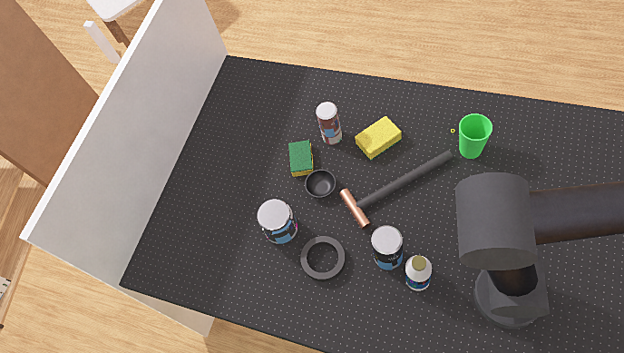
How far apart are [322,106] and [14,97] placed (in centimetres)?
132.4

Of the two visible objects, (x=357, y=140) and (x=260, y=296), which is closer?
(x=260, y=296)

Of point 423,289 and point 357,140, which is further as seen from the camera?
point 357,140

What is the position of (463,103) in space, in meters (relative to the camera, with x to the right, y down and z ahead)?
(0.405, -0.194, 1.372)

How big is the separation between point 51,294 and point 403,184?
159.7 cm

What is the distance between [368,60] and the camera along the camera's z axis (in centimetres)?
236.5

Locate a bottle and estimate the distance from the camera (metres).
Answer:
[418,272], 1.083 metres

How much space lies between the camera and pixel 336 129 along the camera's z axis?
1314 mm

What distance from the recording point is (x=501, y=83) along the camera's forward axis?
7.204 ft

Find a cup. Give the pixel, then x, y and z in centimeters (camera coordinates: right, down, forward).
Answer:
(474, 131), at (40.3, -11.3, 127.8)

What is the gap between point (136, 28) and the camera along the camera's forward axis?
271.3cm

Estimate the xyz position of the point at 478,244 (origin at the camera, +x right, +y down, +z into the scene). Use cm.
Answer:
(23.1, 9.4, 72.2)

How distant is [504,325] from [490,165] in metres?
0.39

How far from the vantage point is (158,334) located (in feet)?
6.33

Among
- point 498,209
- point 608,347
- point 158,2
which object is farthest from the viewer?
point 158,2

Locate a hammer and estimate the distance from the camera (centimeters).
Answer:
(389, 189), 126.6 centimeters

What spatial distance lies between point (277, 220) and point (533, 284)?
55.0 cm

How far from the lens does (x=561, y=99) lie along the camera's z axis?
83.37 inches

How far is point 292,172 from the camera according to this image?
1330 mm

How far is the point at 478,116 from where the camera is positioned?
123.1cm
